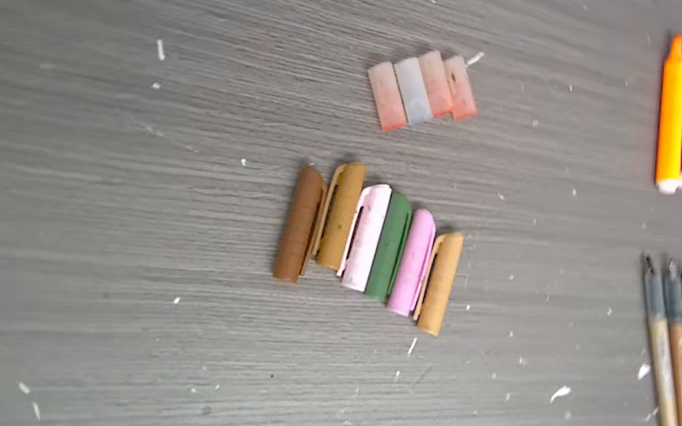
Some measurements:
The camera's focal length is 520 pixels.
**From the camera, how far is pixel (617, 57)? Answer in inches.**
14.5 inches

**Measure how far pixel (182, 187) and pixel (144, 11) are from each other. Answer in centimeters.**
8.8 centimeters

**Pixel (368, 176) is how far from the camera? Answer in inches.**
12.0 inches

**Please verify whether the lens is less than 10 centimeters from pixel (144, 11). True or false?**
false

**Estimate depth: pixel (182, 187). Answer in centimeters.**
27.7 centimeters

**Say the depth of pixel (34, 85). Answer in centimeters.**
26.1 centimeters

